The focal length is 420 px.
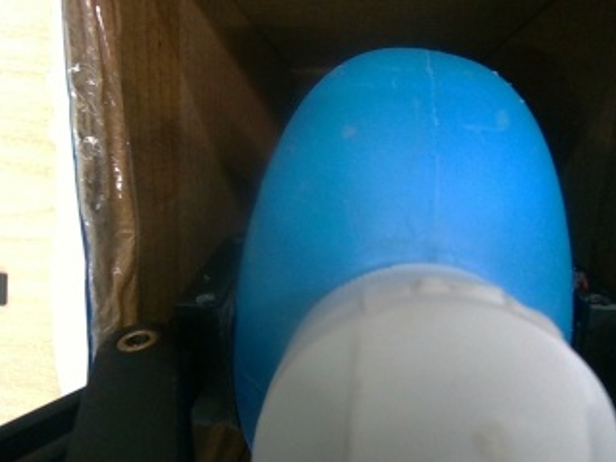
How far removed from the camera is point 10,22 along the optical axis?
0.252 meters

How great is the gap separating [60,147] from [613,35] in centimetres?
27.2

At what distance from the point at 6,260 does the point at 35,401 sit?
9.3 centimetres

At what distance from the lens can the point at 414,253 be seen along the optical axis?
6.7cm

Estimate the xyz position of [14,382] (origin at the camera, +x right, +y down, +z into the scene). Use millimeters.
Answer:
(-191, 99, 287)

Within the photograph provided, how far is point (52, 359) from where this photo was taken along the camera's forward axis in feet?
0.920

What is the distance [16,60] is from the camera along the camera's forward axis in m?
0.255

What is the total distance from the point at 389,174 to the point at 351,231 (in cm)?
1.2

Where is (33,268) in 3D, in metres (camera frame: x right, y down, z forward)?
(-0.171, 0.023, 0.274)

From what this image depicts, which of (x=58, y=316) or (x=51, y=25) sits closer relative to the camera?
(x=51, y=25)

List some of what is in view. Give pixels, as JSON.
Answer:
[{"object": "white cap", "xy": [434, 376]}]

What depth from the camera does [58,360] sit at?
10.97 inches

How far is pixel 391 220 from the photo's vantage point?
0.068m

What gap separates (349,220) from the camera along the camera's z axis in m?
0.069

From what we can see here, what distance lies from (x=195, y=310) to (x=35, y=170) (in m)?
0.241

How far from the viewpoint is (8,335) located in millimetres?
284
